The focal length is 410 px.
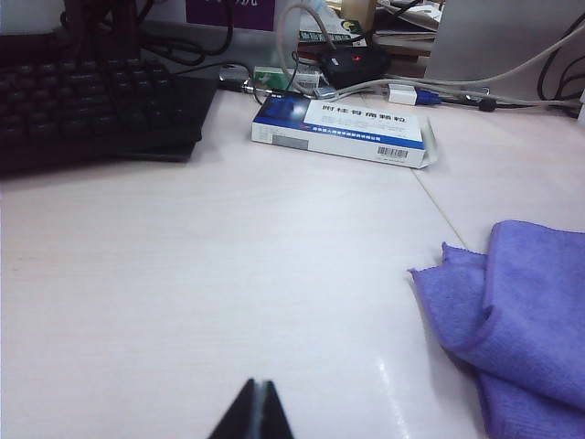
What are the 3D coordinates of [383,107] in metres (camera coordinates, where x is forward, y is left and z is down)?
(0.579, -0.116, -0.158)

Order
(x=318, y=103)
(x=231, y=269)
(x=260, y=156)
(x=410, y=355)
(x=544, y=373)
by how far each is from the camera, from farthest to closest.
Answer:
(x=318, y=103)
(x=260, y=156)
(x=231, y=269)
(x=410, y=355)
(x=544, y=373)

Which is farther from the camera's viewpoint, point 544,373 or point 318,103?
point 318,103

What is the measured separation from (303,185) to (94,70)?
0.24m

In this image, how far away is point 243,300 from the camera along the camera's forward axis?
10.67 inches

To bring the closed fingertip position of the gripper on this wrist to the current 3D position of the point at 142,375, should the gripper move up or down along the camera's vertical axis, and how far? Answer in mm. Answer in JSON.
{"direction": "down", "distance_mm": 44}

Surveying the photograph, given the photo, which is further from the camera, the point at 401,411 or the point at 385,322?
the point at 385,322

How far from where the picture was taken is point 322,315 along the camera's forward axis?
0.27 meters

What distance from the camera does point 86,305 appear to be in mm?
254

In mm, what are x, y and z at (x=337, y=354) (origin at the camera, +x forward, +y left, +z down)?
(246, -22, 79)

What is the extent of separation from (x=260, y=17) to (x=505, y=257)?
41.1 cm

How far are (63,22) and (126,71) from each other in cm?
11.3

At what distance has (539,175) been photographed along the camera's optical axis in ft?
1.54

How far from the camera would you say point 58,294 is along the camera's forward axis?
25.8 cm

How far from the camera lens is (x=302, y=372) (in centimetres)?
23.4

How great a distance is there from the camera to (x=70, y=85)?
15.38 inches

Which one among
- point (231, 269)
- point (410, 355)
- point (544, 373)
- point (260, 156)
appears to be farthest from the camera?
point (260, 156)

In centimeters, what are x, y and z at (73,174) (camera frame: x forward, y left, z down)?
(36.2, 19.6, -4.0)

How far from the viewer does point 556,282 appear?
0.30 m

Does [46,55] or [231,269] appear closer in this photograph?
[231,269]

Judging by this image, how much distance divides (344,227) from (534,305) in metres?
0.15

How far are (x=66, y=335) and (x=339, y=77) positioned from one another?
1.565 feet

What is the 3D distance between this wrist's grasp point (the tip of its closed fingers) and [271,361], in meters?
0.15

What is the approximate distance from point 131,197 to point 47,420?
18.7 centimetres

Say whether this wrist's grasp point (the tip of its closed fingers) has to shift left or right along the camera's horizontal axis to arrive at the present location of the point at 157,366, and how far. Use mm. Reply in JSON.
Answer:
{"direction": "left", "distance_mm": 69}

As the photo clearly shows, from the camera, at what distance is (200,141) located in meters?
0.44

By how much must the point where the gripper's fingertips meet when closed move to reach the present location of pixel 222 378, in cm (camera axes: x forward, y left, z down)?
(13.1, 3.3, 4.8)
